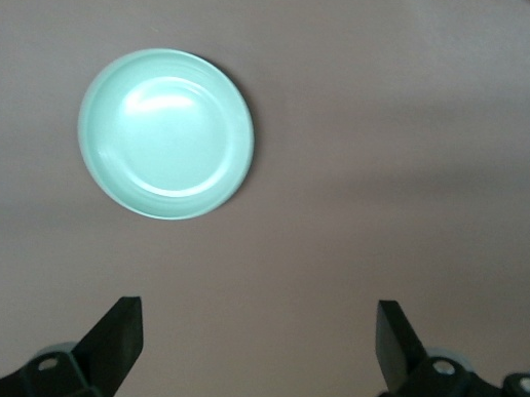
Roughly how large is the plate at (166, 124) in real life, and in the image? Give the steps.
Real size ~ 20.3 cm
Edge pixels: (78, 134), (253, 134)
Apparent size = 253 - 78 = 175 px
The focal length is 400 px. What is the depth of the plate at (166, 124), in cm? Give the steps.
Distance = focal length * real size / apparent size = 400 * 20.3 / 175 = 46.4 cm
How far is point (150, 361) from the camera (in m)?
0.550
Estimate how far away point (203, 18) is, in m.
0.462
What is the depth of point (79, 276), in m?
0.524
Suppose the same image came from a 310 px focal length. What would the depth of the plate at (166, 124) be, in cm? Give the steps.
Distance = focal length * real size / apparent size = 310 * 20.3 / 175 = 36.0 cm
